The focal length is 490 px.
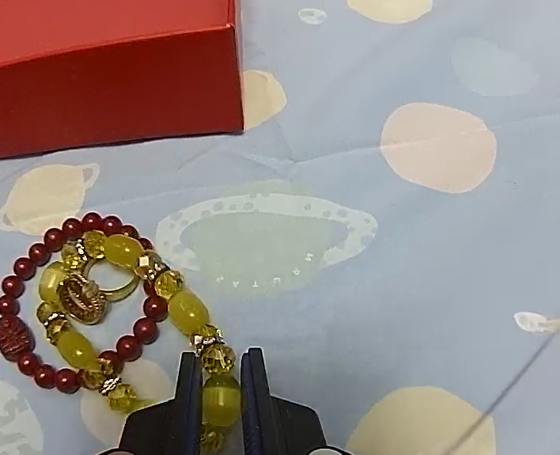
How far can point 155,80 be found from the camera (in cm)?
16.1

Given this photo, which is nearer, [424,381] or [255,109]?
[424,381]

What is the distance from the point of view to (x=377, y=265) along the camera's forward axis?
157mm

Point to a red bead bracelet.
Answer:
(14, 288)

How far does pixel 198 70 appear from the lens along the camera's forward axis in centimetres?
15.9

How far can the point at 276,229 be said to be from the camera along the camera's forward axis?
16.6 cm

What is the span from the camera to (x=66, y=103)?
0.165 m

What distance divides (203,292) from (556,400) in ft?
0.389

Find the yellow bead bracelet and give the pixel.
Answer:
[133,325]

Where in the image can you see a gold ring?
(81,301)

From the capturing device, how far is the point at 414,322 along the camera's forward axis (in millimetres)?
146

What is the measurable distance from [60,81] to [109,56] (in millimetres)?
22

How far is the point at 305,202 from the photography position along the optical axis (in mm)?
170

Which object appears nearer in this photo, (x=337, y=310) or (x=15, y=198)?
(x=337, y=310)

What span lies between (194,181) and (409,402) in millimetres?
106

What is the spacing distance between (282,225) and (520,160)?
0.101m

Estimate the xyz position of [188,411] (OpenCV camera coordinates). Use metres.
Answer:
(-0.018, 0.037, 0.093)

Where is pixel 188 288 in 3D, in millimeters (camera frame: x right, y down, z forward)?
(-29, 19, 154)

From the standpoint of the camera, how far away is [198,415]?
0.095m

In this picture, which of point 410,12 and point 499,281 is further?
point 410,12
